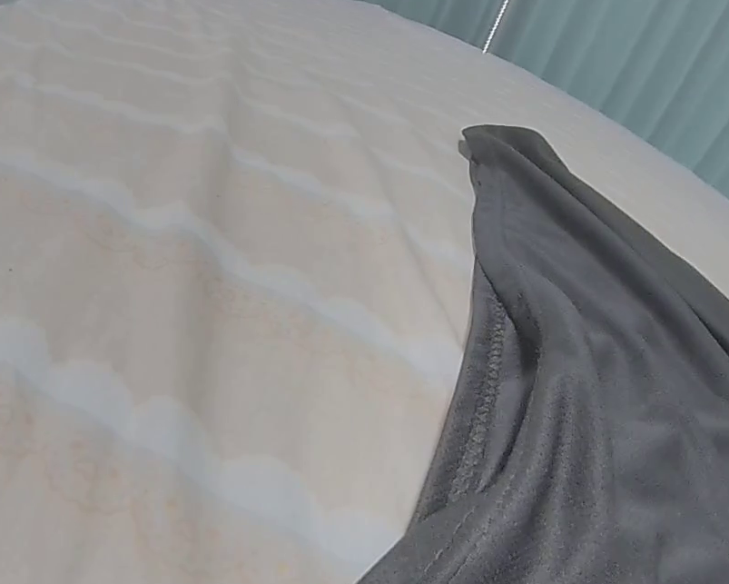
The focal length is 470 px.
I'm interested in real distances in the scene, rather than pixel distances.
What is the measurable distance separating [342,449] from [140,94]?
0.255 metres

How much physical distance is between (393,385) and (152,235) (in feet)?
0.327

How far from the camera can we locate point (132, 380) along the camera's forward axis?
0.115 meters

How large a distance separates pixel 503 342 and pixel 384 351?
0.048 meters

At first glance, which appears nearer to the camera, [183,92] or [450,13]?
[183,92]

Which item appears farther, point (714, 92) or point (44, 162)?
point (714, 92)

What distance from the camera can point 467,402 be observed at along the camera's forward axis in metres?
0.144

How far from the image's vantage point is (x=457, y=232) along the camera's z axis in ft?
0.811

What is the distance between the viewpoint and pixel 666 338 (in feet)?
0.756

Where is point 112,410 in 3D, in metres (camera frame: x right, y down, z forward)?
(-0.063, 0.027, 0.106)

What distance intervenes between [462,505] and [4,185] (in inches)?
7.99

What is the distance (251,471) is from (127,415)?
0.114ft

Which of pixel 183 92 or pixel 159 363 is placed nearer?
pixel 159 363

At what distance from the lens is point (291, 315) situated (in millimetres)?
157

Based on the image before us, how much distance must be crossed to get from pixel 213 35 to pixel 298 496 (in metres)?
0.475

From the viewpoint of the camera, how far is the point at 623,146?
0.814 m

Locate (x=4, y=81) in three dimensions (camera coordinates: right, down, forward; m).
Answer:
(-0.213, -0.145, 0.250)

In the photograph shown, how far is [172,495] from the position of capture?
95 mm

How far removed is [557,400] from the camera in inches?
5.82

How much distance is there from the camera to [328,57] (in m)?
0.495

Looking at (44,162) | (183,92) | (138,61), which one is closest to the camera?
(44,162)

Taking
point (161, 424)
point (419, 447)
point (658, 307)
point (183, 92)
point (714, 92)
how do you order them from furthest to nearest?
point (714, 92), point (183, 92), point (658, 307), point (419, 447), point (161, 424)

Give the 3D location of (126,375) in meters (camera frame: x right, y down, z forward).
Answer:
(-0.063, 0.019, 0.116)
